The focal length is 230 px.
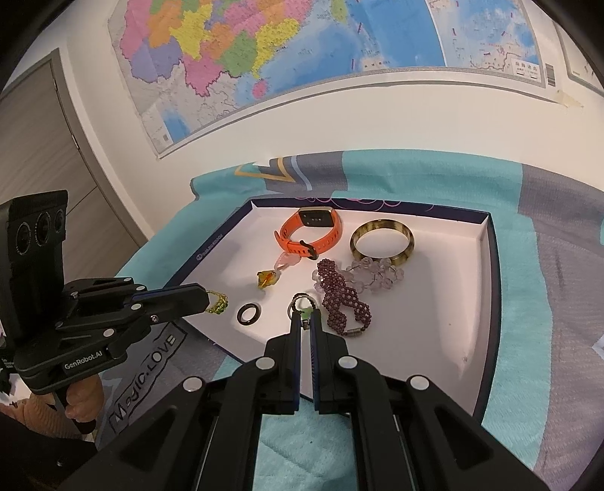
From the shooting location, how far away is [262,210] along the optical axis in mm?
317

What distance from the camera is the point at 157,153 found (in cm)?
58.4

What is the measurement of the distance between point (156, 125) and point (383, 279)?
0.702 meters

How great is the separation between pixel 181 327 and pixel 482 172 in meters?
0.394

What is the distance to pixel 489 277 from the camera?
0.134 metres

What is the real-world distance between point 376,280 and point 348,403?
124mm

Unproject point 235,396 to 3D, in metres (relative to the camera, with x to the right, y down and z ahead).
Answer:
(-0.021, 0.042, 0.061)

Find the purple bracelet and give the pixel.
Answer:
(345, 298)

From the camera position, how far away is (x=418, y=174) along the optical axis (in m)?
0.258

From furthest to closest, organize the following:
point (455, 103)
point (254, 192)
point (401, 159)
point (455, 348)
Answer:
point (254, 192) → point (401, 159) → point (455, 103) → point (455, 348)

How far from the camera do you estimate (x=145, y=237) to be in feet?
3.999

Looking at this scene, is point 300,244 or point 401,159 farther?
point 401,159

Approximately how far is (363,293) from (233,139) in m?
0.399

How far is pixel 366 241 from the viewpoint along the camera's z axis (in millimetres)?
223

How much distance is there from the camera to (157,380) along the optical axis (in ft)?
0.578

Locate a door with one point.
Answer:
(45, 159)

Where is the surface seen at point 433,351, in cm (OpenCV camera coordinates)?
(8.7, 6.0, 12.9)

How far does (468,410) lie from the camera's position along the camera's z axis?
0.084 metres

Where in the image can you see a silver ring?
(302, 302)
